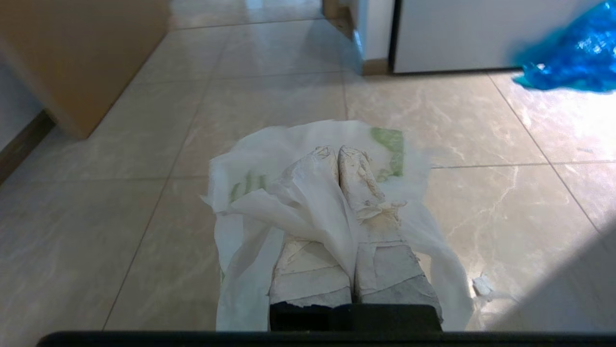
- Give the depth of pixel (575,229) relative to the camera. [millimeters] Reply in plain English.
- From the lens, pixel (575,229) is about 800mm away.
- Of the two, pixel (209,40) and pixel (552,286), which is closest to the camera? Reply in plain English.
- Weighing pixel (209,40) against pixel (552,286) for camera distance, the nearer is pixel (552,286).
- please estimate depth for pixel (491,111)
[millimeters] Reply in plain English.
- From where the picture was taken, pixel (491,111) is about 1140mm away.
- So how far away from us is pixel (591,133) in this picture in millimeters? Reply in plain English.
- Looking through the camera, pixel (591,133) is about 1036mm away.
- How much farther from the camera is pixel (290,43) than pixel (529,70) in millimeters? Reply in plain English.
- Depth-wise, pixel (290,43) exceeds pixel (529,70) by 393mm.
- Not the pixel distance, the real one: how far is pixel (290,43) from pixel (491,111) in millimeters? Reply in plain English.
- The straight-line distance between pixel (290,43) and pixel (491,111) is 1027mm.
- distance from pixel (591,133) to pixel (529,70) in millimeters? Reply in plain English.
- The distance separating pixel (591,133) and pixel (529,70) is roughly 355mm.
